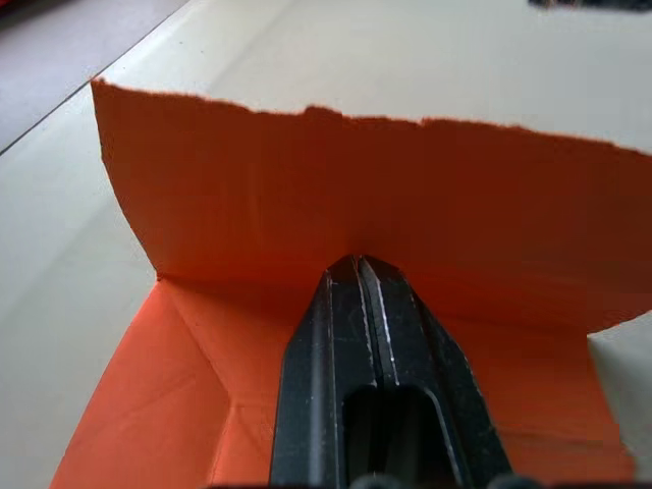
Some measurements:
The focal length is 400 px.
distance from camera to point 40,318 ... 11.6 cm
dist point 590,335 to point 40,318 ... 16.3 cm
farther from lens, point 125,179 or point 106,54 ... point 106,54
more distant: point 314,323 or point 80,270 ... point 80,270
